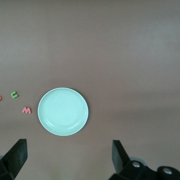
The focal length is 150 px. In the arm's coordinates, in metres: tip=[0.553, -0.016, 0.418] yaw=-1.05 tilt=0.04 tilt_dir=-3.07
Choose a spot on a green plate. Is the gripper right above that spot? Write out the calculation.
Green plate: pixel (63, 111)
Where the gripper would land: (78, 89)
Error right in the picture: about -0.062 m
Error up in the picture: about -0.086 m
Picture right, in the arm's axes = (cos(yaw), sin(yaw)) = (cos(-1.05), sin(-1.05)) = (0.498, -0.867)
Picture up, in the arm's axes = (-sin(yaw), cos(yaw)) = (0.867, 0.498)
Move = error right * picture right + error up * picture up = -0.062 * (0.498, -0.867) + (-0.086) * (0.867, 0.498) = (-0.105, 0.011) m
New position = tip + move = (0.553, -0.016) + (-0.105, 0.011) = (0.448, -0.005) m
Distance to move = sqrt((-0.105)^2 + 0.011^2) = 0.106 m
Lined up (within 0.02 m)? 0.106 >= 0.02, so no
